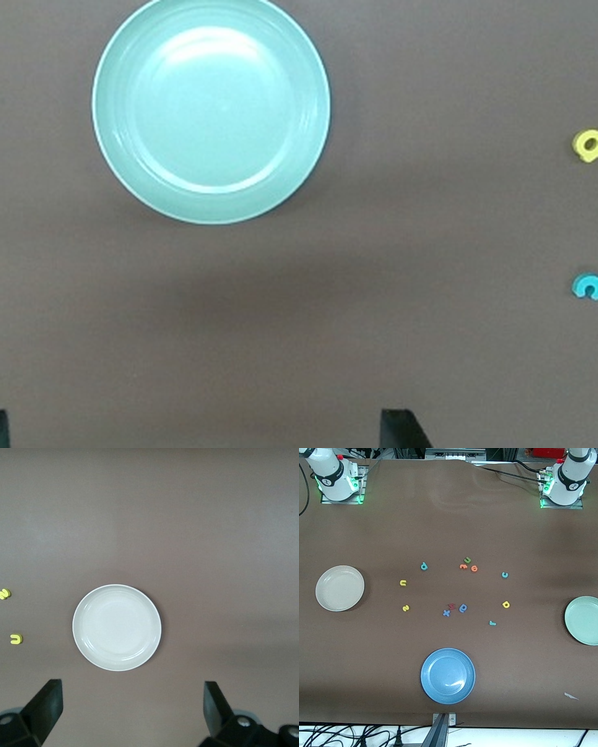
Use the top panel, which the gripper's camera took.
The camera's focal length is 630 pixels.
Q: Tool frame: the green plate at [211, 106]'s up/down offset from the tool axis? Answer in a sentence.
A: I'd say 3.8 inches up.
Q: How far past the fingertips, in the pointing direction, is the green plate at [211, 106]? Tell me briefly.
A: The green plate at [211, 106]: 15.1 inches.
